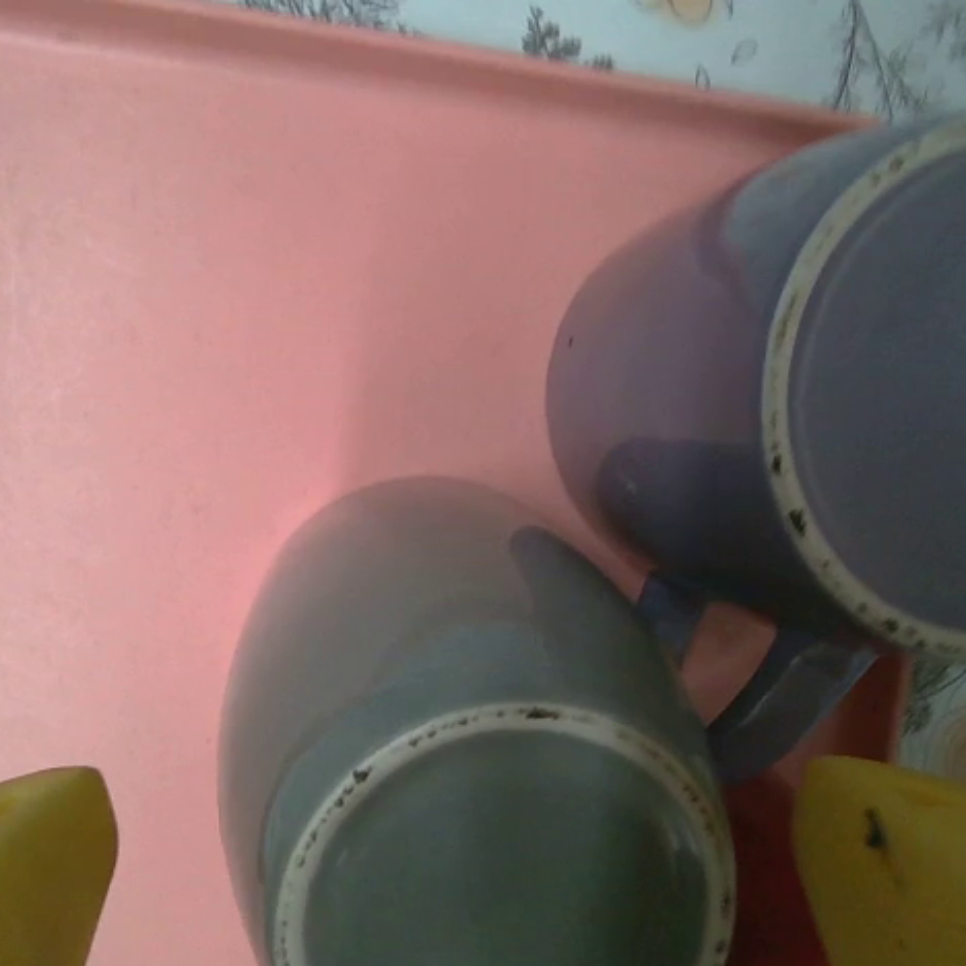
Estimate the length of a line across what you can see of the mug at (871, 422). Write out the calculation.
Real span ~ 7.6 cm
Opposite edges: (781, 162), (954, 660)
Apparent span = sqrt((954 - 781)**2 + (660 - 162)**2) = 527 px
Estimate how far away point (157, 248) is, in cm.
17.1
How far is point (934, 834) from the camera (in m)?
0.070
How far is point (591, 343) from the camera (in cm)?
15.8
